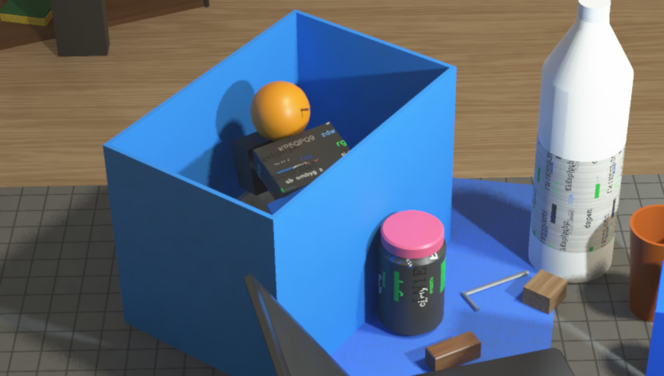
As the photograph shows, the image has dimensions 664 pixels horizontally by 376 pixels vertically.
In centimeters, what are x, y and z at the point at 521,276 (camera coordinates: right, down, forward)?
(19.8, 9.3, 165.7)

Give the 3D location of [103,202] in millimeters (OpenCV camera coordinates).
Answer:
(-255, 16, 1775)

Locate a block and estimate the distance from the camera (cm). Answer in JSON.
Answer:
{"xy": [452, 352], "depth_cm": 153.5}

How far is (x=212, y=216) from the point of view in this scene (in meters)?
1.433

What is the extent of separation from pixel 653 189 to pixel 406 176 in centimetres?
35.4

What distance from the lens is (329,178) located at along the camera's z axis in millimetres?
1440

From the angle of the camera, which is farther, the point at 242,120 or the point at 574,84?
the point at 242,120

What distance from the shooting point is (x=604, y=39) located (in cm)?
150.3

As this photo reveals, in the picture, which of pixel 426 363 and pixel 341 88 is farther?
pixel 341 88

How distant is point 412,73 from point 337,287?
0.240 meters

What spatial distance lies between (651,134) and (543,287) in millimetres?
1570

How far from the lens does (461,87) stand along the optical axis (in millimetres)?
3255

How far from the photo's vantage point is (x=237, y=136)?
1.656m

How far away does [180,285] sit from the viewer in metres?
1.518

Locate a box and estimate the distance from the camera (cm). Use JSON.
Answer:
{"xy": [298, 159], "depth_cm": 155.3}

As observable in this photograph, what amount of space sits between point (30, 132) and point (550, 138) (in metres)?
1.784

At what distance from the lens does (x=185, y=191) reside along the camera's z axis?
4.717ft

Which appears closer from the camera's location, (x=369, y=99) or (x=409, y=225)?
(x=409, y=225)

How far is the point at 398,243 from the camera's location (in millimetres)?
1522
